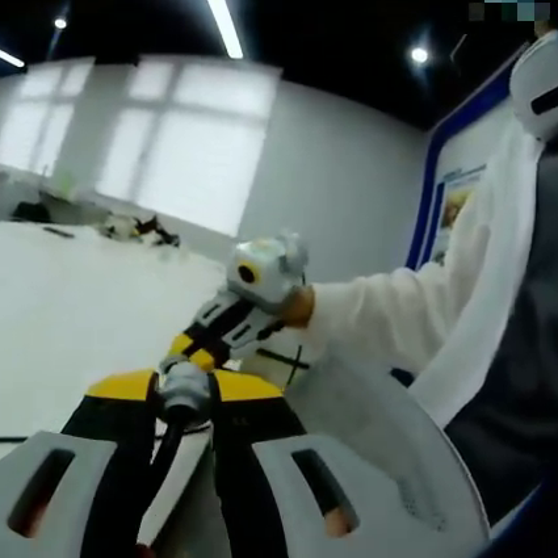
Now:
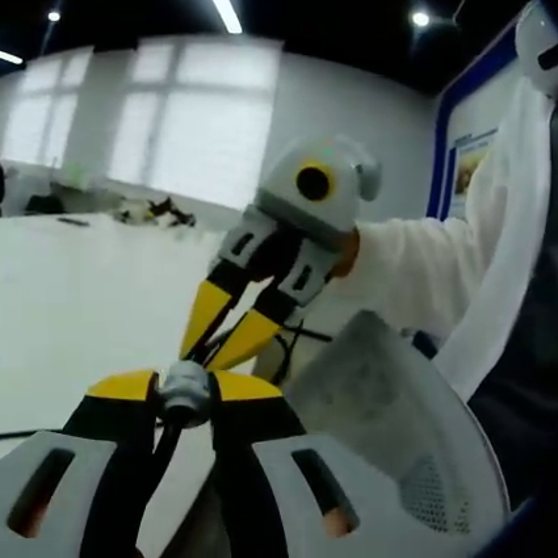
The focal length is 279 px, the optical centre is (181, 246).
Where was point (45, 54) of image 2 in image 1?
[48, 61]
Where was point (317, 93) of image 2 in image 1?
[310, 123]
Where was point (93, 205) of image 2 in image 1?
[80, 217]
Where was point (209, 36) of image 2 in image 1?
[209, 58]
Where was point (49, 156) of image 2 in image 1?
[40, 164]
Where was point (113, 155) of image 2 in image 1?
[104, 169]
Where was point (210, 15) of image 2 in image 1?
[212, 35]
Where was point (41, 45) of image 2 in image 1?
[46, 51]
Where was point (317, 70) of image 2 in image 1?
[312, 100]
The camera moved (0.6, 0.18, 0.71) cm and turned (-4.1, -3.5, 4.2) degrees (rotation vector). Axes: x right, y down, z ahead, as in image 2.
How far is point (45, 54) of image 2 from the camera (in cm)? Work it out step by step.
Match in image 1: (48, 61)
Lens distortion: too large to triangulate
Depth by eye ≈ 301.4 cm
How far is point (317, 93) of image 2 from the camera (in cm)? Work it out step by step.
Match in image 1: (310, 123)
Lens distortion: too large to triangulate
Depth by eye ≈ 205.3 cm
